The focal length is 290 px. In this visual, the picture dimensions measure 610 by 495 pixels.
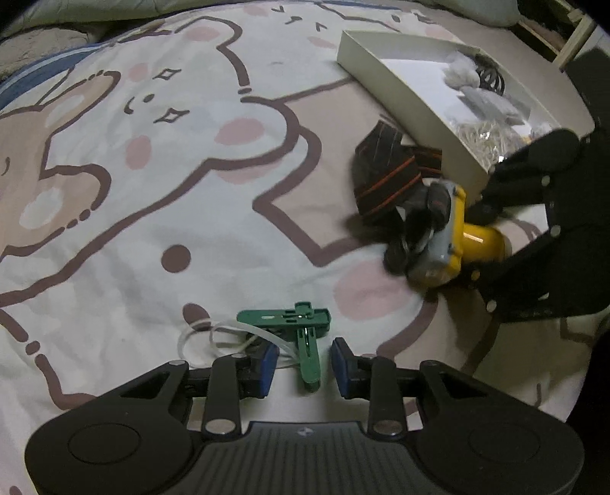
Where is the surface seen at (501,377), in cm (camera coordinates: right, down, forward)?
(15.5, 7.8, 17.5)

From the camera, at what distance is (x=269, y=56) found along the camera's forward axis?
0.907ft

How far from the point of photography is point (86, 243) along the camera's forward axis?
0.17 metres

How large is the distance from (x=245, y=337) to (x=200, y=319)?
0.03 metres

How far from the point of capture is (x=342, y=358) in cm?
12.1

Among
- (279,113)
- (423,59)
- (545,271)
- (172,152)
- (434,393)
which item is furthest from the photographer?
(423,59)

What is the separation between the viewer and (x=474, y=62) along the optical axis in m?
0.30

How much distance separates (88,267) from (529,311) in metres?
0.29

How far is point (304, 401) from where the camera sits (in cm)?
15.4

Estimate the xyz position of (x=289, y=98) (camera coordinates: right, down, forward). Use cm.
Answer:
(-1.6, -18.5, 25.2)

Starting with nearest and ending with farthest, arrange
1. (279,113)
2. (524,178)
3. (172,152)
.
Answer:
(524,178) < (172,152) < (279,113)

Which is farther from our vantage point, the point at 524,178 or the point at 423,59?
the point at 423,59

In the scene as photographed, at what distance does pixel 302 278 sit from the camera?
0.600ft

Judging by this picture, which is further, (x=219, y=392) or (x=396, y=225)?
(x=396, y=225)

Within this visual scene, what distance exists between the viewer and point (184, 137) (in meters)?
0.22

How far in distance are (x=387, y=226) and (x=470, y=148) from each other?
169 mm

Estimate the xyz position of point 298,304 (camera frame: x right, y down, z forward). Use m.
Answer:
(-0.004, 0.016, 0.172)

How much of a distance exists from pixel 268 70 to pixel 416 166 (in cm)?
22.4

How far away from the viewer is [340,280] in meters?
0.18

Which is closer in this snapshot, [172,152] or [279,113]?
[172,152]

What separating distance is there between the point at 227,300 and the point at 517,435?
163 mm

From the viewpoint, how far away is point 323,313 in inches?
6.51

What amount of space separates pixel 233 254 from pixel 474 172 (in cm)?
21.1
